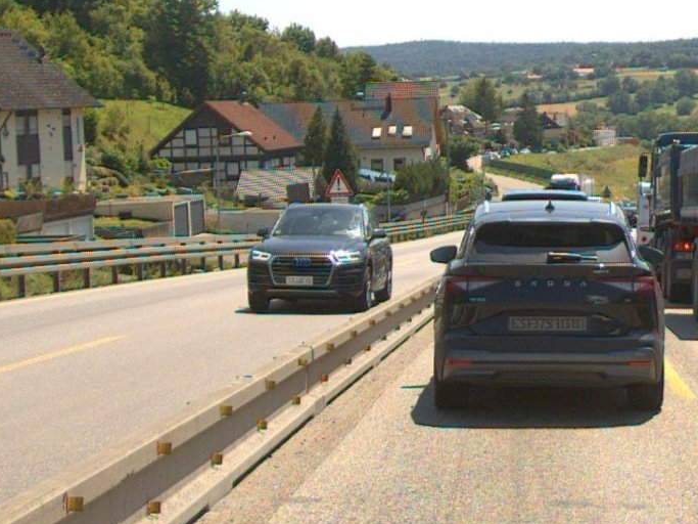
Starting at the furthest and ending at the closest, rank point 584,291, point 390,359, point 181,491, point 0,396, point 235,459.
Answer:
point 390,359, point 0,396, point 584,291, point 235,459, point 181,491

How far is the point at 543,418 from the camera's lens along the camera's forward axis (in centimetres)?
1236

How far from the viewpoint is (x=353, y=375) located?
48.8 ft

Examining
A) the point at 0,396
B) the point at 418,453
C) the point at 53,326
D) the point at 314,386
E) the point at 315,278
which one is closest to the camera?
the point at 418,453

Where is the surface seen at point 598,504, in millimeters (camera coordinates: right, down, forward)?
(1319, 1224, 8711)

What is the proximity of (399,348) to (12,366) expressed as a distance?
4.28m

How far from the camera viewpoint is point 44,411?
1332 centimetres

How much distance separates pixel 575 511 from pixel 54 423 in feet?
17.2

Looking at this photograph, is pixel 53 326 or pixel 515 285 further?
pixel 53 326

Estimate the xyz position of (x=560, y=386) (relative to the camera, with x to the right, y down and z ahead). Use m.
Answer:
(1.57, 0.88, 12.23)

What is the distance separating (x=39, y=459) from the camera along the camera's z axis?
10749mm

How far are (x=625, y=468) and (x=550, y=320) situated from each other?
2147 mm

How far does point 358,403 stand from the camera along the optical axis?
1357 centimetres

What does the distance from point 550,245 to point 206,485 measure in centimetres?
429

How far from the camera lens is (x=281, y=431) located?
1096 centimetres

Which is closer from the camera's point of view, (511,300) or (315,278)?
(511,300)

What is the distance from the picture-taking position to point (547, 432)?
37.9ft

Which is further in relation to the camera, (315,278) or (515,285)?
(315,278)

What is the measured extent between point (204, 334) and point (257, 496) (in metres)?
12.1

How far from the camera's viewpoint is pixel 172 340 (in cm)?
2017

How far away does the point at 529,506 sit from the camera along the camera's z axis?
8.61m

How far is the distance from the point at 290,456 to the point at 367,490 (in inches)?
57.7

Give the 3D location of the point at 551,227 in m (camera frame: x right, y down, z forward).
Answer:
(1.51, -0.24, 12.23)
